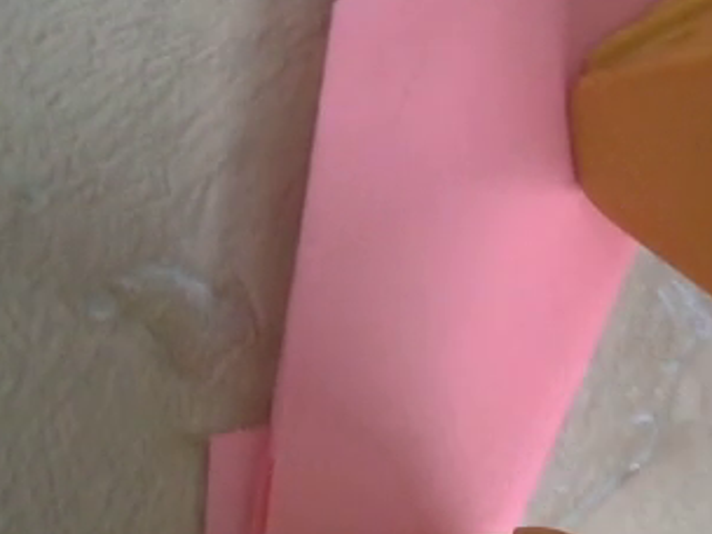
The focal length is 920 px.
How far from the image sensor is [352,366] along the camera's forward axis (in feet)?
0.30

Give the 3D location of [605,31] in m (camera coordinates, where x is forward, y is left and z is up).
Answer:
(0.096, -0.027, 0.026)

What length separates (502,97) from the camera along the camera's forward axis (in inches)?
3.62

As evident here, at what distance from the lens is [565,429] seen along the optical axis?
0.366 feet

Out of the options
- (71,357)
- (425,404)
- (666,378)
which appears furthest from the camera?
(666,378)

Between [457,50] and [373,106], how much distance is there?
11mm

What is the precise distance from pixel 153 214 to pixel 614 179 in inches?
1.82

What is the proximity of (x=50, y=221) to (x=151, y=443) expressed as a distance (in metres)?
0.02

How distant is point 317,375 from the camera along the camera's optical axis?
0.293 ft

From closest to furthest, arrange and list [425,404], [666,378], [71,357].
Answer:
[71,357], [425,404], [666,378]

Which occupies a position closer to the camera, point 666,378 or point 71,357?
point 71,357

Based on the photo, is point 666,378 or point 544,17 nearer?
point 544,17

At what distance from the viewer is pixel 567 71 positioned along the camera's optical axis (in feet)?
0.31

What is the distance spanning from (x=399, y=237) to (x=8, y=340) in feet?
0.12

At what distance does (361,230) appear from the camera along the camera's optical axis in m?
0.09

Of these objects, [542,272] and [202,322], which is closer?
[202,322]

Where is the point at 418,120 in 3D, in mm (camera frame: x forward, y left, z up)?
(87, -6, 14)

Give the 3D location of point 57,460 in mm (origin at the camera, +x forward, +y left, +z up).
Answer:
(78, 24, -15)

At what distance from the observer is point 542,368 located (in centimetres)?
10.6

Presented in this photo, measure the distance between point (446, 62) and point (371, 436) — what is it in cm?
3.8

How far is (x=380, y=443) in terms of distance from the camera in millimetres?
96

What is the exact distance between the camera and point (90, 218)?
0.07 m

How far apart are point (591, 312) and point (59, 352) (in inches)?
2.38
